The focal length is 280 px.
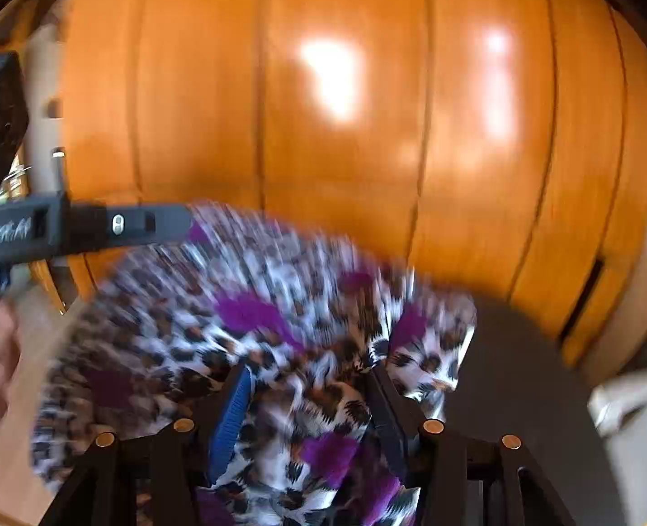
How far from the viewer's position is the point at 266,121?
0.536 meters

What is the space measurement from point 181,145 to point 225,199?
18.0 centimetres

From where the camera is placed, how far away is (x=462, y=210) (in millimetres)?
596

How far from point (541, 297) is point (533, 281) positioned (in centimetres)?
8.6

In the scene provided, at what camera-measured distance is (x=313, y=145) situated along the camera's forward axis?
0.560 metres

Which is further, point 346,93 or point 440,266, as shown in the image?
point 440,266

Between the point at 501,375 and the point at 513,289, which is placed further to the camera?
the point at 513,289

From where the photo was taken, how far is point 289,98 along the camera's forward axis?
508mm

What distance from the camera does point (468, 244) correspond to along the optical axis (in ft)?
2.084

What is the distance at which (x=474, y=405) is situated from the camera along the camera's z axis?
348mm

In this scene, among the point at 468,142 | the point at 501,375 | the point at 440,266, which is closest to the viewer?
the point at 501,375

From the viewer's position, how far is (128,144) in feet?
1.791

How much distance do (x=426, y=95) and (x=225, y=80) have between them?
42.3cm

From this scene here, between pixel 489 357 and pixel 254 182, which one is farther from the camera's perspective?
pixel 254 182

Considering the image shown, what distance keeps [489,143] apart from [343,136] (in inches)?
13.19

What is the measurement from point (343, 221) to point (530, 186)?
0.496m

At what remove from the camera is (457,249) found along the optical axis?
2.111 ft

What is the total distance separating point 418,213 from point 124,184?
76.8cm

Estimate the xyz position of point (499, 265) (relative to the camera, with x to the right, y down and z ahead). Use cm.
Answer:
(48.0, -0.8, 64.9)

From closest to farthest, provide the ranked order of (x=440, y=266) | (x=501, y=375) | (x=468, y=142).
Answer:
(x=501, y=375)
(x=468, y=142)
(x=440, y=266)

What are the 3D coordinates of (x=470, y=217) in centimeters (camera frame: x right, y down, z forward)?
(35.6, -11.7, 60.2)

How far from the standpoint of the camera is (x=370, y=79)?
47.9 cm

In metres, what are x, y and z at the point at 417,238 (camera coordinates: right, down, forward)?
(0.226, -0.062, 0.643)
